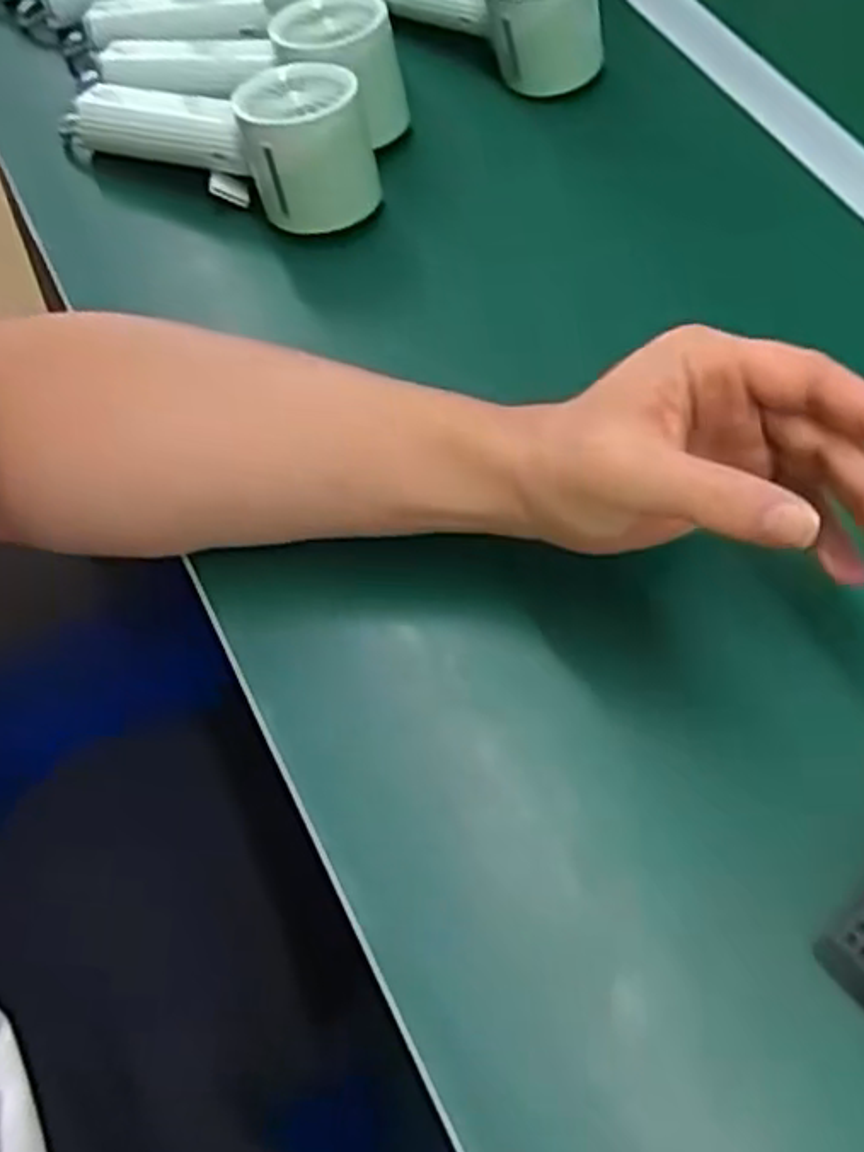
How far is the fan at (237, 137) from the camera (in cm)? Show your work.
Edges: (74, 154), (366, 121)
Real size ~ 15.5 cm
Size in the image = sqrt((366 - 74)**2 + (154 - 121)**2) = 294 px
Focal length ~ 1040 px
Distance = focal length * real size / size in the image = 1040 * 15.5 / 294 = 54.8 cm
